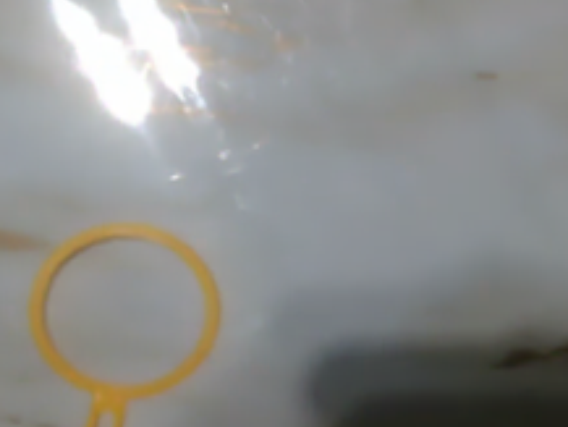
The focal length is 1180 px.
Question: Estimate the camera's range to the point at [142, 412].
Answer: Roughly 41.1 centimetres

Question: How long would a straight line from the point at [383, 184] to the point at [236, 129] be?
Answer: Roughly 5.3 centimetres

Question: Say the depth of the point at [383, 184].
Answer: Roughly 41.1 centimetres

Question: Along the viewing direction, how far away is the point at [566, 378]?
Answer: Roughly 41.5 centimetres

Question: depth from camera for the point at [427, 142]
Answer: Roughly 41.1 centimetres

Question: How far does the point at [236, 129] lie from the point of view of this shot?
Answer: Roughly 40.9 centimetres

Question: What distance is the point at [435, 184] from the camera at?
Answer: Roughly 41.2 centimetres

